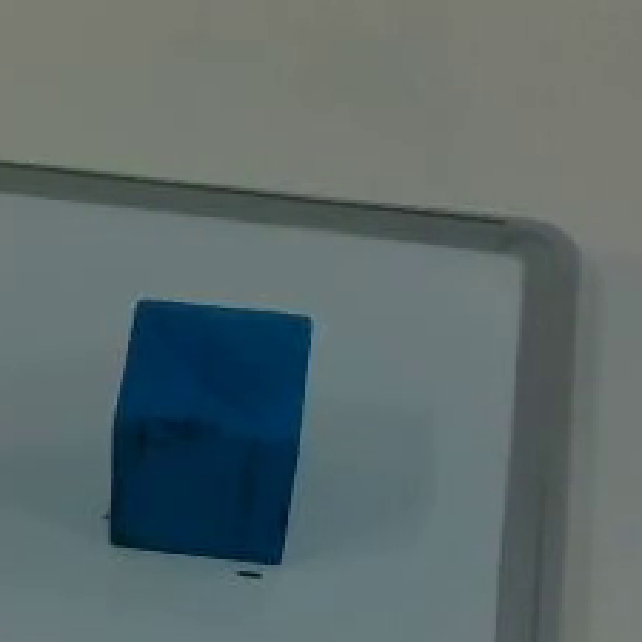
Input: the blue cube how wide
Reply in plain English.
Output: roughly 48 mm
Input: From the image, estimate how long the blue cube really is. Reply in plain English.
Output: Best guess, 68 mm.
